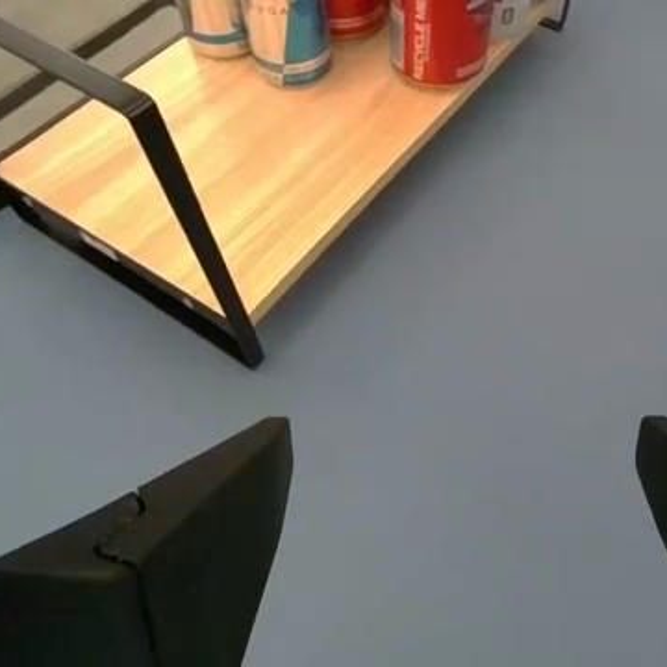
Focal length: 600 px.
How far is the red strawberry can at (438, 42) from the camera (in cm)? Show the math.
True size: about 6.2 cm
Endpoints: (391, 42), (490, 42)
Apparent size = 490 - 391 = 99 px
Distance = focal length * true size / apparent size = 600 * 6.2 / 99 = 37.6 cm
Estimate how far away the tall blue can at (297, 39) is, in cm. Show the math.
True size: about 4.9 cm
Endpoints: (251, 45), (329, 36)
Apparent size = sqrt((329 - 251)^2 + (45 - 36)^2) = 79 px
Distance = focal length * true size / apparent size = 600 * 4.9 / 79 = 37.2 cm
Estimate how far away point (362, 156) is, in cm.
35.7
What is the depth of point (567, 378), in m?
0.336
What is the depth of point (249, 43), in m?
0.395
